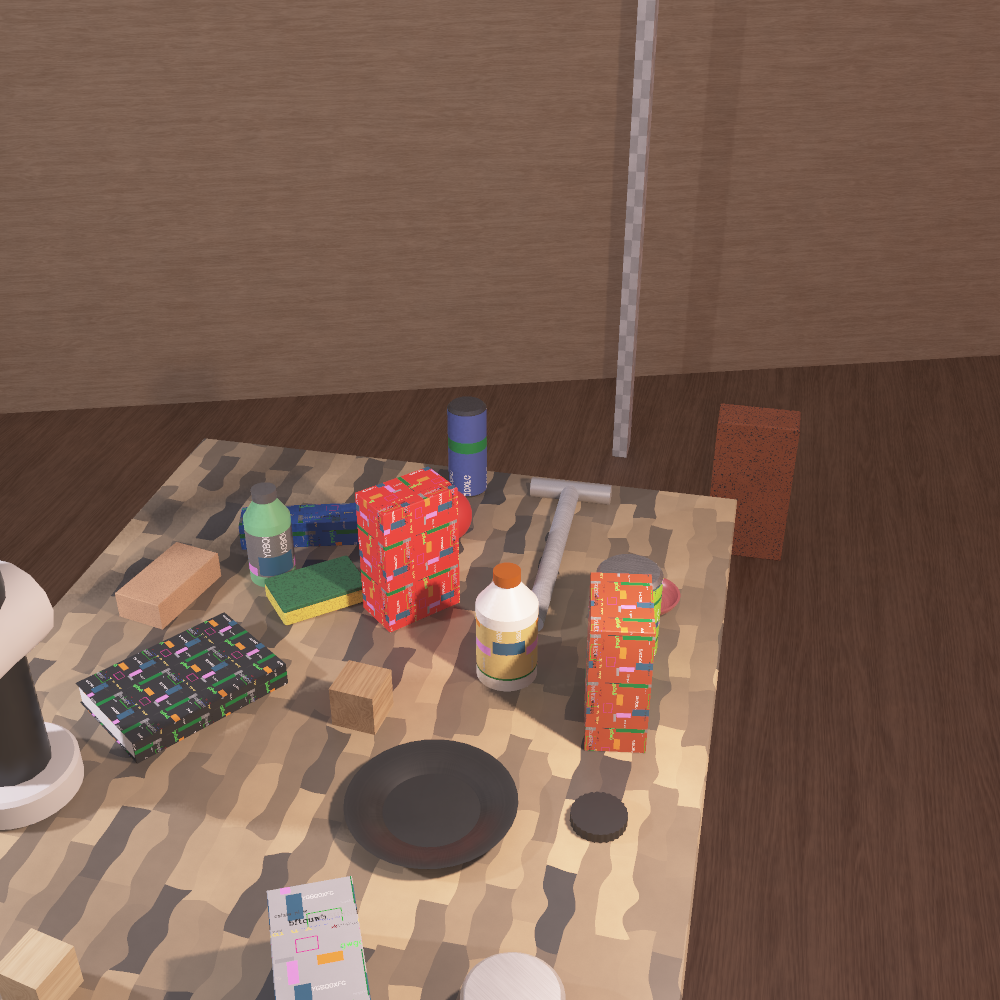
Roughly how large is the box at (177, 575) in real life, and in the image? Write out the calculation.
Physical span ≈ 12.6 cm
Endpoints: (130, 619), (206, 550)
Span in pixels = √((206 - 130)² + (619 - 550)²) = 103 px
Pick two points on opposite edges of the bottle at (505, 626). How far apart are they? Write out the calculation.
Physical span ≈ 6.6 cm
Endpoints: (476, 626), (537, 626)
Span in pixels = 537 - 476 = 61 px
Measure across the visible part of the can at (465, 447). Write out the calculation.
Physical span ≈ 5.1 cm
Endpoints: (448, 447), (486, 447)
Span in pixels = 486 - 448 = 38 px
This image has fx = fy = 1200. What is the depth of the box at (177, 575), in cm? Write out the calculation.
Distance = focal length · physical span / span in pixels = 1200 · 12.6 / 103 = 146.8 cm
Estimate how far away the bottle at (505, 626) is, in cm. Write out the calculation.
Distance = focal length · physical span / span in pixels = 1200 · 6.6 / 61 = 129.8 cm
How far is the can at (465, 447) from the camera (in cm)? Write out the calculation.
Distance = focal length · physical span / span in pixels = 1200 · 5.1 / 38 = 161.1 cm
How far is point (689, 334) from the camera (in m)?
3.967
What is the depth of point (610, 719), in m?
1.220
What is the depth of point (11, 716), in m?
1.119
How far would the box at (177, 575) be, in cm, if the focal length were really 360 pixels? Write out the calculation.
Distance = focal length · physical span / span in pixels = 360 · 12.6 / 103 = 44.0 cm
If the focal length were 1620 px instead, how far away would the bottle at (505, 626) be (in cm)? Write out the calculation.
Distance = focal length · physical span / span in pixels = 1620 · 6.6 / 61 = 175.3 cm
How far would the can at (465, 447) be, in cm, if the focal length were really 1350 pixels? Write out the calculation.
Distance = focal length · physical span / span in pixels = 1350 · 5.1 / 38 = 181.2 cm
